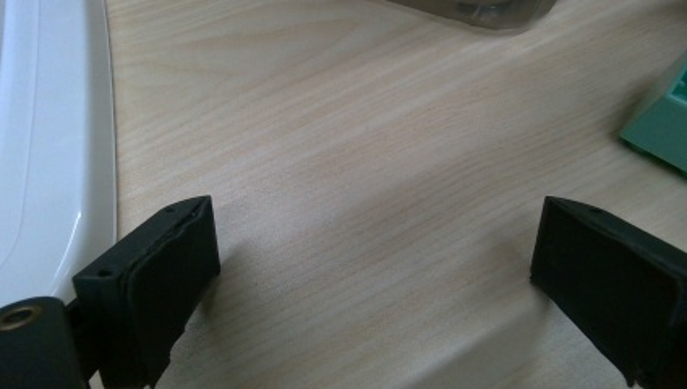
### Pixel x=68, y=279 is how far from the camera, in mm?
89

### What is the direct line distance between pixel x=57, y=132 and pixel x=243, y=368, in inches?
3.7

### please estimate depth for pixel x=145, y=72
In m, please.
0.136

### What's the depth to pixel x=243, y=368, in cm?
9.0

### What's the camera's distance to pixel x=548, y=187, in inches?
4.4

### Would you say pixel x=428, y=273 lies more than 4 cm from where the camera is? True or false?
True

